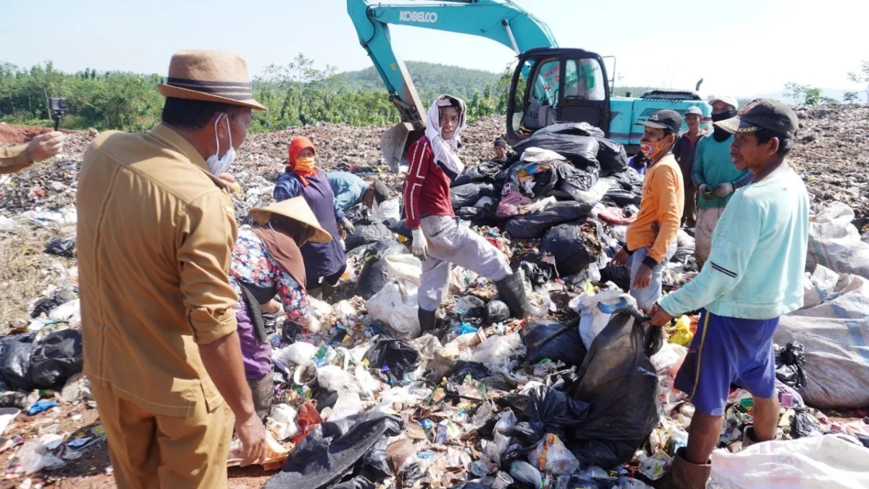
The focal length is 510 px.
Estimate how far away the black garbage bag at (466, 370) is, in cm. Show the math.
Edges: (448, 377), (489, 370)
Actual size ≈ 26.7 cm
Size in pixels = √((489 - 448)² + (377 - 370)²) = 42 px
Distance from the camera = focal length · actual size / size in pixels = 510 · 26.7 / 42 = 324.2 cm
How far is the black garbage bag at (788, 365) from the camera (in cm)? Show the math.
Edges: (793, 342), (795, 389)
Actual size ≈ 27.1 cm
Size in pixels = √((795 - 793)² + (389 - 342)²) = 47 px
Distance from the camera = focal length · actual size / size in pixels = 510 · 27.1 / 47 = 294.1 cm
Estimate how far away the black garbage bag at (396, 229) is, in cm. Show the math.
Edges: (382, 222), (410, 236)
Actual size ≈ 33.6 cm
Size in pixels = √((410 - 382)² + (236 - 222)²) = 31 px
Distance from the camera = focal length · actual size / size in pixels = 510 · 33.6 / 31 = 552.8 cm
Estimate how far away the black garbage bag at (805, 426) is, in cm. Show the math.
Edges: (790, 424), (820, 424)
Actual size ≈ 15.0 cm
Size in pixels = 820 - 790 = 30 px
Distance from the camera = focal length · actual size / size in pixels = 510 · 15.0 / 30 = 255.0 cm
